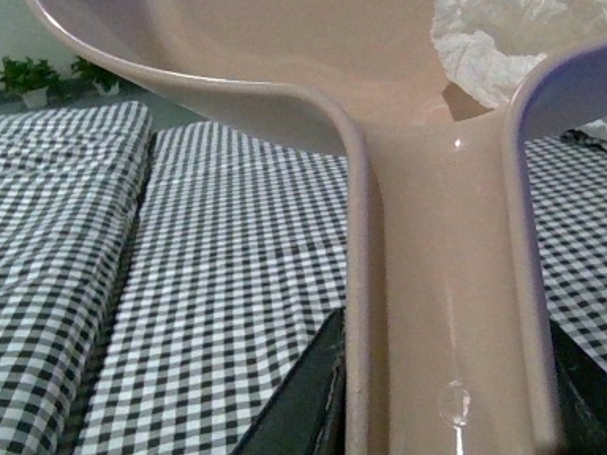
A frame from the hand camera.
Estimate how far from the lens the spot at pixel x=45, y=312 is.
That's 65.8 centimetres.
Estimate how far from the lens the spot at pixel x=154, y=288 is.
That's 78.2 centimetres.
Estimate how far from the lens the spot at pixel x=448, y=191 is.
That's 9.6 centimetres.
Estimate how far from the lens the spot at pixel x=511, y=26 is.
That's 14.2 centimetres.
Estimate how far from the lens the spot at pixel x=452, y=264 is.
That's 9.1 centimetres.
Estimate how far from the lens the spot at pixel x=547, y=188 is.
That's 87.5 centimetres.
